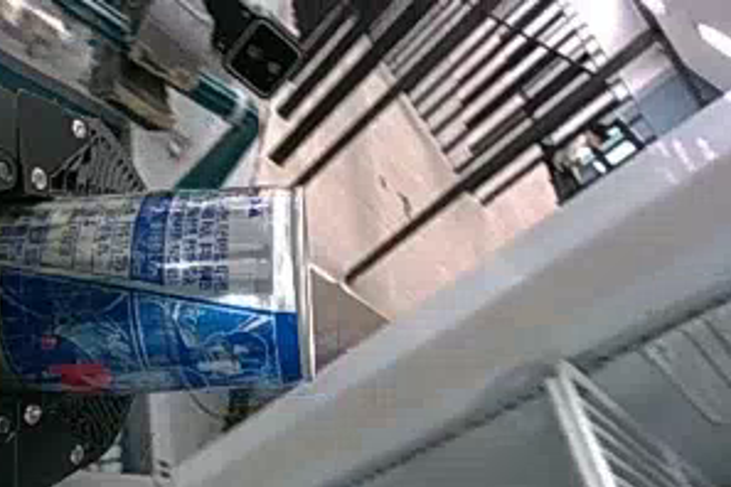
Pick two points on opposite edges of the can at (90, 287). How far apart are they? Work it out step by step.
Real size ≈ 4.8 cm
Endpoints: (87, 199), (94, 393)
Size in the image = sqrt((94 - 87)^2 + (393 - 199)^2) = 194 px
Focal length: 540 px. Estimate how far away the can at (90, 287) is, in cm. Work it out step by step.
Depth = focal length * real size / size in the image = 540 * 4.8 / 194 = 13.4 cm
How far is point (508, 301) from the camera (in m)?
0.323
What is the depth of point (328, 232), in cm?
150.2
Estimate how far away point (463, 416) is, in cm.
39.9
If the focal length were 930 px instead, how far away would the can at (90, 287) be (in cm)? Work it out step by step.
Depth = focal length * real size / size in the image = 930 * 4.8 / 194 = 23.0 cm
